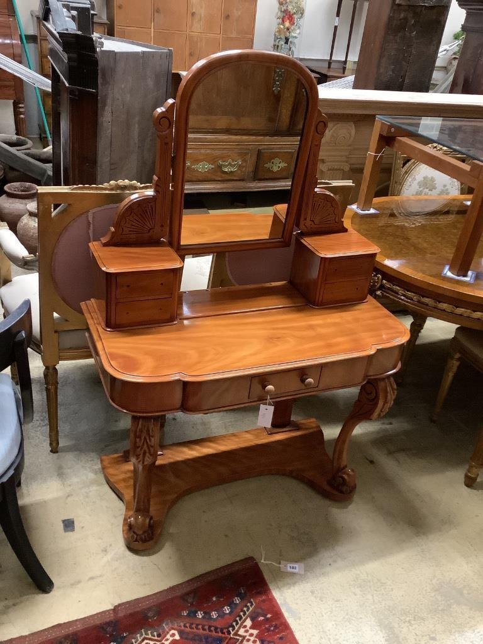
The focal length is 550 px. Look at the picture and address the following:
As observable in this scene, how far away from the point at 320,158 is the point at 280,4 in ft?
14.0

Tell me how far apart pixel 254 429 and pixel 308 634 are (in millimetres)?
866

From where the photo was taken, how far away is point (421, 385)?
291 cm

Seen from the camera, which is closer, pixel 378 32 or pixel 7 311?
pixel 7 311

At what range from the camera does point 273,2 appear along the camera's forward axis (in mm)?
6402

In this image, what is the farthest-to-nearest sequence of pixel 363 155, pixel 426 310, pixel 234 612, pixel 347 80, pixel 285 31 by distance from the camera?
pixel 285 31 → pixel 347 80 → pixel 363 155 → pixel 426 310 → pixel 234 612

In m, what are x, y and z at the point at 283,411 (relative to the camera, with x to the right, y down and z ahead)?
(0.18, 0.38, 2.38)

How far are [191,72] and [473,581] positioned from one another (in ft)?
6.14

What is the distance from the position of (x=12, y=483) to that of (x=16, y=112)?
184 inches

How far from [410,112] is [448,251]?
108 cm

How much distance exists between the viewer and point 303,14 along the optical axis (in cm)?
663

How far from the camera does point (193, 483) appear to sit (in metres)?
2.12

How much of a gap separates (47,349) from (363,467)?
137 centimetres

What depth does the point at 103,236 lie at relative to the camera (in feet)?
6.07

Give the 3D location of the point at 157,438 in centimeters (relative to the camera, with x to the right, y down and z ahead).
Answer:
(-24, 33, 158)

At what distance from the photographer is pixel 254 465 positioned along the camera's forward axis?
7.32 ft

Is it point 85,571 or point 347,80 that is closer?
point 85,571

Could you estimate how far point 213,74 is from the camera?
4.78 ft

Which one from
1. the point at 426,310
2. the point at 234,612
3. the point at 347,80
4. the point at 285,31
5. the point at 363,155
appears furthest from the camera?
the point at 285,31

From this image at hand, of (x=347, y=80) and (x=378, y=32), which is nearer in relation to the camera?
(x=378, y=32)

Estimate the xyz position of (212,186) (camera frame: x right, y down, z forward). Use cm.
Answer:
(-12, -57, 232)

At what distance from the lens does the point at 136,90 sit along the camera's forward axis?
9.80 ft

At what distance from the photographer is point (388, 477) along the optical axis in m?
2.32
